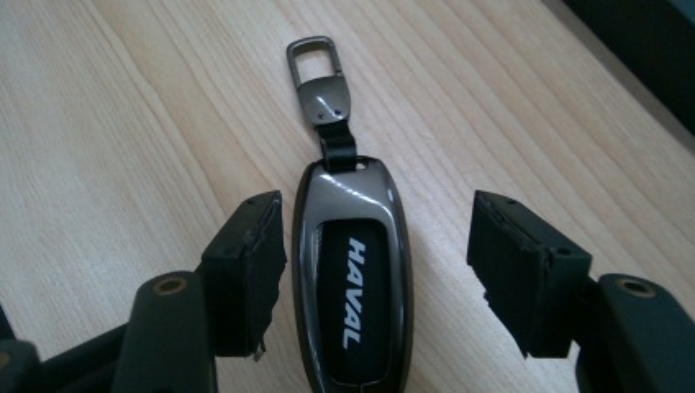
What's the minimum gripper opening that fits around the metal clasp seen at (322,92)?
1.9 cm.
